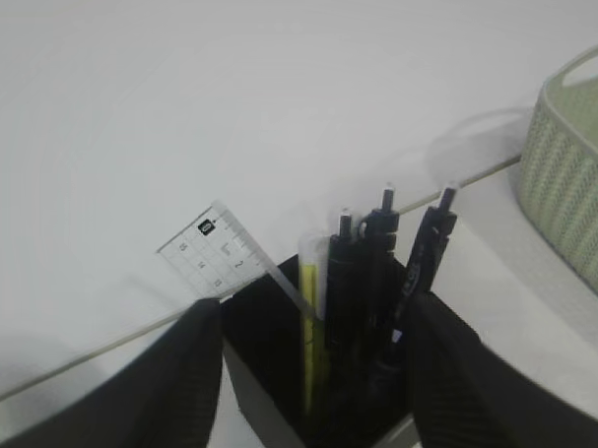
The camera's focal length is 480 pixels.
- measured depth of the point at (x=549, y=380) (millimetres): 274
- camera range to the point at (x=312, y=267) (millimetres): 197
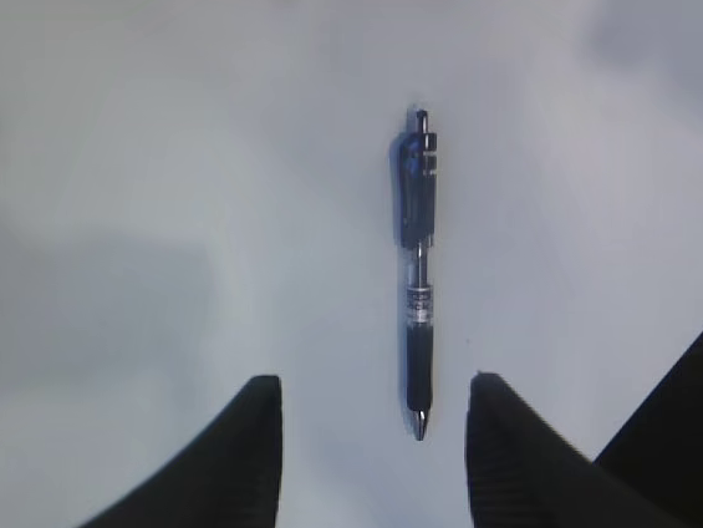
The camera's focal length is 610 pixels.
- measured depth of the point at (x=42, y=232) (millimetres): 251
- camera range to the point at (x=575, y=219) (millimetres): 270
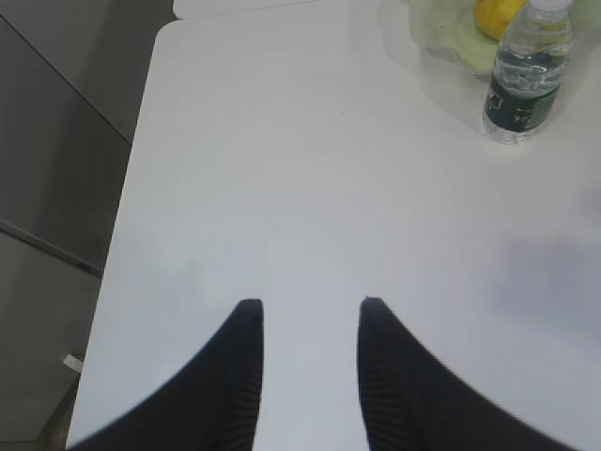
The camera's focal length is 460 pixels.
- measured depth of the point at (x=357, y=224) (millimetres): 479
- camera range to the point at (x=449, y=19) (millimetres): 564
